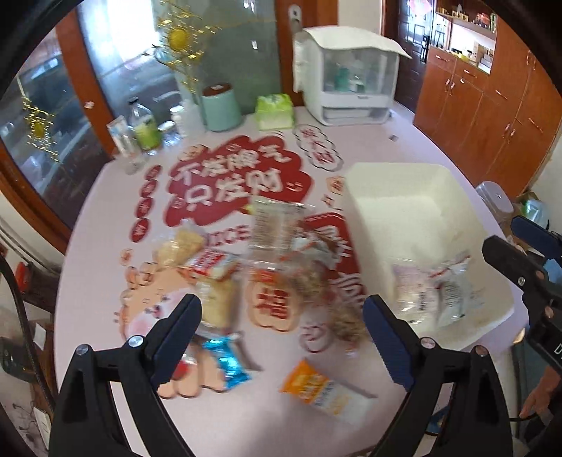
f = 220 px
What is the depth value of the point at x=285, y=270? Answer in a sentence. From the lens, the point at x=285, y=270 is about 0.305 meters away.
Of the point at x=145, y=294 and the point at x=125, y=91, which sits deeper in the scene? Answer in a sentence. As for the point at x=145, y=294 and the point at x=125, y=91, the farther away is the point at x=125, y=91.
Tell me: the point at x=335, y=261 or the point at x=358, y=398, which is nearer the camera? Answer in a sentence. Of the two, the point at x=335, y=261 and the point at x=358, y=398, the one nearest the camera is the point at x=358, y=398.
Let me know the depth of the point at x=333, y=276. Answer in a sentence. In this image, the depth of the point at x=333, y=276 is roughly 0.324 meters.
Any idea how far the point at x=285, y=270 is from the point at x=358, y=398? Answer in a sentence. The segment joining the point at x=285, y=270 and the point at x=358, y=398 has a length of 0.210 meters.
